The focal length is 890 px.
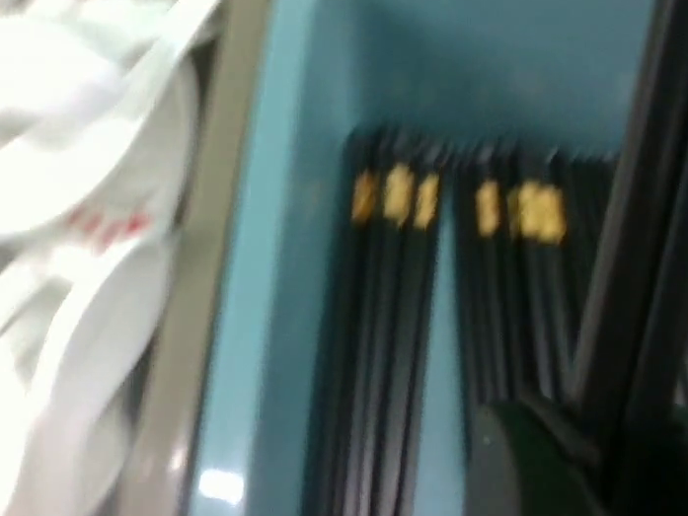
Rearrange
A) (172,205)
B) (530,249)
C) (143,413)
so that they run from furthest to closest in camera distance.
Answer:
(530,249), (172,205), (143,413)

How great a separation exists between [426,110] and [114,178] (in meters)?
0.134

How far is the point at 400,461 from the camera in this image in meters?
0.316

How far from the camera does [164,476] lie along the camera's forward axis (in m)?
0.235

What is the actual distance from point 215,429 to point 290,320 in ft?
0.188

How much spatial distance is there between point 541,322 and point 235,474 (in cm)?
14.6

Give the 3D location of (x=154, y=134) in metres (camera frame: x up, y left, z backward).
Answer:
(0.042, 0.064, -0.300)

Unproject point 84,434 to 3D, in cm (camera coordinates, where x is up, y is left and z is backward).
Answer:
(-5.4, 7.9, -27.0)

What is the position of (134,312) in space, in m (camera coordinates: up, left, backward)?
(-0.017, 0.063, -0.267)

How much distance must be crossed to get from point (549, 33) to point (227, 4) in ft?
0.367

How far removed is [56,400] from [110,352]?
21 mm

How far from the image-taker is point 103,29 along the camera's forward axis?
29.8cm

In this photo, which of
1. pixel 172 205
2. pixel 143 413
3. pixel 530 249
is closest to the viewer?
pixel 143 413

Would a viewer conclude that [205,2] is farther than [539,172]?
No

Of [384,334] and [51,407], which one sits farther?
[384,334]

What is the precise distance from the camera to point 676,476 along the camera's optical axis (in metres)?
0.095

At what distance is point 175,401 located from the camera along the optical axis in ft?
0.793

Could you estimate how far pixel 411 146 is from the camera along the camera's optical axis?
37.2 cm

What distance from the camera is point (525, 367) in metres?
0.332

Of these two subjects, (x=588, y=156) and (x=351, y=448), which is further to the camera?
(x=588, y=156)

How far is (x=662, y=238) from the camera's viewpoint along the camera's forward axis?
97 millimetres

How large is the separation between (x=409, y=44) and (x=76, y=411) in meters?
0.174

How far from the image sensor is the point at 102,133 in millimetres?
286
